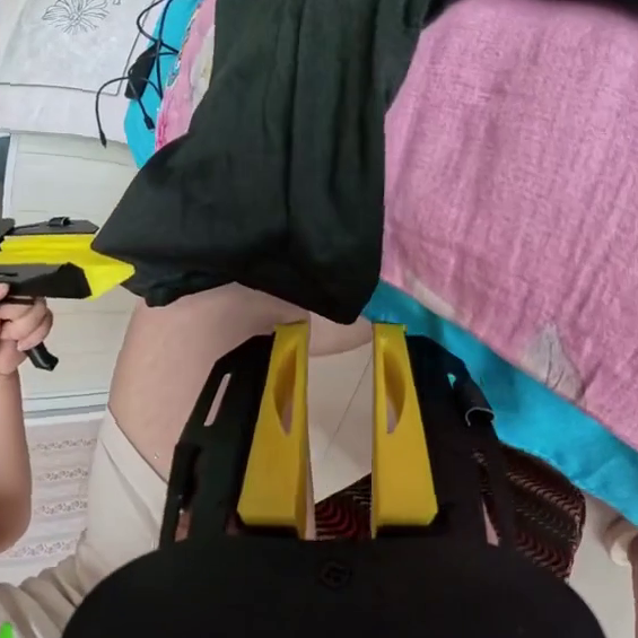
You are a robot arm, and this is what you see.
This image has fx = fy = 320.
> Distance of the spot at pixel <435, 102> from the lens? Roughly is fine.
approximately 8 cm
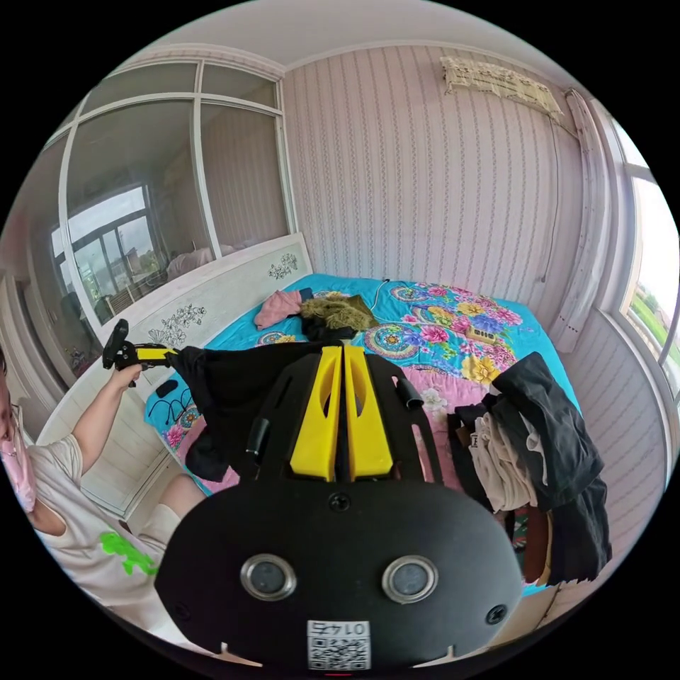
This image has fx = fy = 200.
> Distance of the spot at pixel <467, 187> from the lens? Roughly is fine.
approximately 112 cm
